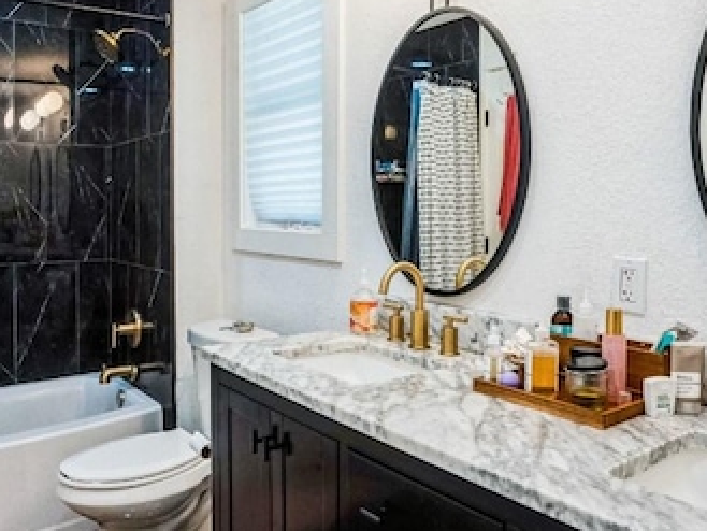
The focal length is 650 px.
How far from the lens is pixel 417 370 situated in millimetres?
1671

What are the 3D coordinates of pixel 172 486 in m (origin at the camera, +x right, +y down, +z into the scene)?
(-0.59, 0.72, 2.19)

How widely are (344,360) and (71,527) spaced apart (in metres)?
1.52

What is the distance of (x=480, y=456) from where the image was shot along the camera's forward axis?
1057 mm

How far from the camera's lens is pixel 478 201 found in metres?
1.71

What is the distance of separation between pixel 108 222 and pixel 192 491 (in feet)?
5.60

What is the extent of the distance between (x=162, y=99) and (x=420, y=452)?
7.22ft

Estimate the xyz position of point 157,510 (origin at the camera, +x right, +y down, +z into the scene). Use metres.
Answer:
(-0.64, 0.79, 2.18)

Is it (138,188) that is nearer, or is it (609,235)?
(609,235)

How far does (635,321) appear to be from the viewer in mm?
1386

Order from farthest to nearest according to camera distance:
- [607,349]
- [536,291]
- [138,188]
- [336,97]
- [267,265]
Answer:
[138,188] → [267,265] → [336,97] → [536,291] → [607,349]

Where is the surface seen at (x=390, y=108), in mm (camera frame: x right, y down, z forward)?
(113, -486, 1953)

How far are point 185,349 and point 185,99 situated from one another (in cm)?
106

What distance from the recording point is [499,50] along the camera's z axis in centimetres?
161

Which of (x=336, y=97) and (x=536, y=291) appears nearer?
(x=536, y=291)

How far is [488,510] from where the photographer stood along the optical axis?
40.5 inches

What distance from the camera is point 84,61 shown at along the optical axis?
3289 mm

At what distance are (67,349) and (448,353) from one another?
239 centimetres

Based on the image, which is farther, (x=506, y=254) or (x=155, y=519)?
(x=155, y=519)

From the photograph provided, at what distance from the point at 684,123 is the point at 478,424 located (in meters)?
0.73

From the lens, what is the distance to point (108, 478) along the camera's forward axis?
211 centimetres

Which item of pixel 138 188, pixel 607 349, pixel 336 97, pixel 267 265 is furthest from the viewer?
pixel 138 188

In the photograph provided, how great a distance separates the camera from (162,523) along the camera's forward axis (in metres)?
2.30
